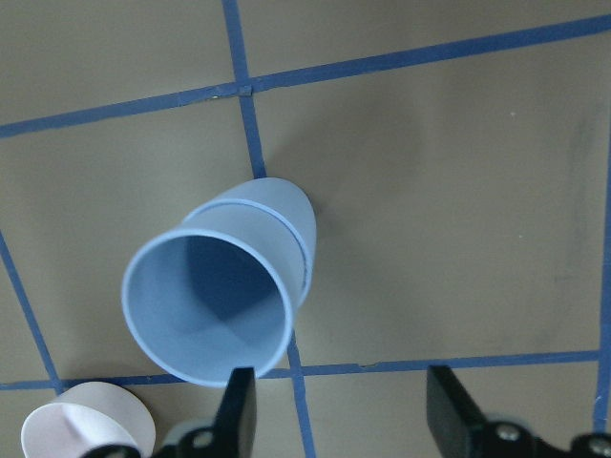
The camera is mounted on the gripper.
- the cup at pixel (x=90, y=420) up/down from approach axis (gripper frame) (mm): down by 157
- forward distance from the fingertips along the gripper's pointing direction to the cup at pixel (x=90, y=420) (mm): 256
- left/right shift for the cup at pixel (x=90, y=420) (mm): left by 228
